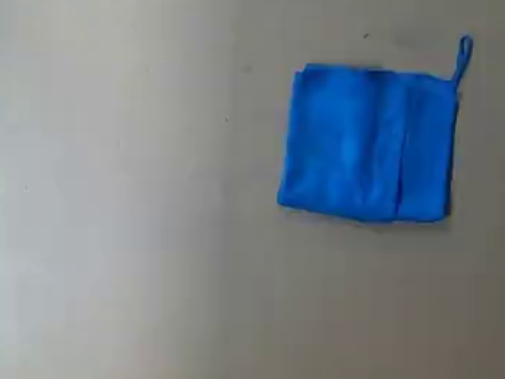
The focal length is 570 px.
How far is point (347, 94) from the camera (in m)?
0.57
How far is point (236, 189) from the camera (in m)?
0.59
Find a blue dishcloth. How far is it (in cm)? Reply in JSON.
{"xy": [371, 132], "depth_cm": 57.5}
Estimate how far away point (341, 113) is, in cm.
57.3
